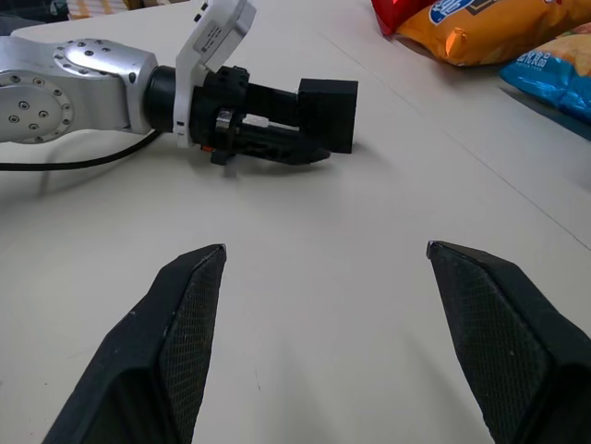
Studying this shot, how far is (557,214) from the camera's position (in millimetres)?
255

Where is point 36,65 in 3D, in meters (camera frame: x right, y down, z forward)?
(-0.165, -0.101, 0.233)

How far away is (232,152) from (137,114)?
0.07 meters

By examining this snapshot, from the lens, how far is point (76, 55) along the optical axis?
24.8 centimetres

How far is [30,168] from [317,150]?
0.725 ft

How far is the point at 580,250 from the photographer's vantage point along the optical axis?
0.765ft

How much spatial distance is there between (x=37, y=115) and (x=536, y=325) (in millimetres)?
293

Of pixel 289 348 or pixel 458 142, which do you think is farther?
pixel 458 142

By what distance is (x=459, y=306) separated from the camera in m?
0.09

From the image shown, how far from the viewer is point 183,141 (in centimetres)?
26.9

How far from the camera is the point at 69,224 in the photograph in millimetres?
252

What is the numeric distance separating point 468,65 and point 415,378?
0.34 meters

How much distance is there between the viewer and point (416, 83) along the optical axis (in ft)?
1.27

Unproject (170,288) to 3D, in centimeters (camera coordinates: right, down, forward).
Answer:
(-2.4, 1.3, 7.2)

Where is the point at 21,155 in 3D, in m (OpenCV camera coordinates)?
(-0.225, -0.055, 0.301)

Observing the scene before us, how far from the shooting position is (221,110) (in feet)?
0.85

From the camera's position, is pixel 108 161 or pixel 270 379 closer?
pixel 270 379

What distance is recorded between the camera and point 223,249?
0.10 meters

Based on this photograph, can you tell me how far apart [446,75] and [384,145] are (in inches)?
6.32

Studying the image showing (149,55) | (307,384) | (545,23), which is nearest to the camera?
(307,384)

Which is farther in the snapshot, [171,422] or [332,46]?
[332,46]

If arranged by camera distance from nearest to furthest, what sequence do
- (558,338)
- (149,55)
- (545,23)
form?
1. (558,338)
2. (149,55)
3. (545,23)

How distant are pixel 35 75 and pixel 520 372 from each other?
0.29 meters
